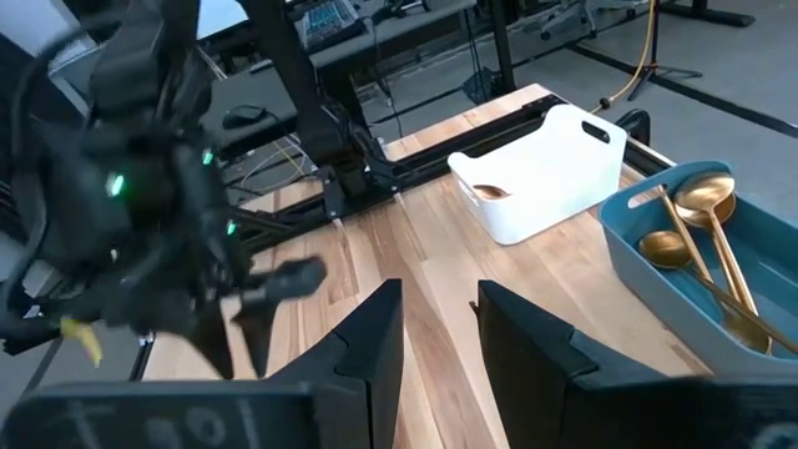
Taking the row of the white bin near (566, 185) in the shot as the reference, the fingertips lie below it.
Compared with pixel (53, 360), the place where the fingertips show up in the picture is higher.
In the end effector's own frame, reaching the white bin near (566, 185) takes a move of 18 cm right, 7 cm down and 37 cm forward.
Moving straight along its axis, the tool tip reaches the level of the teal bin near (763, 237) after 25 cm.
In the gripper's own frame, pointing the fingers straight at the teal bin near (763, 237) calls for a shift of 32 cm right and 9 cm down.
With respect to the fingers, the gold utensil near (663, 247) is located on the right.
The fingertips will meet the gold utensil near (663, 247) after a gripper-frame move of 25 cm right, 11 cm down and 28 cm forward.
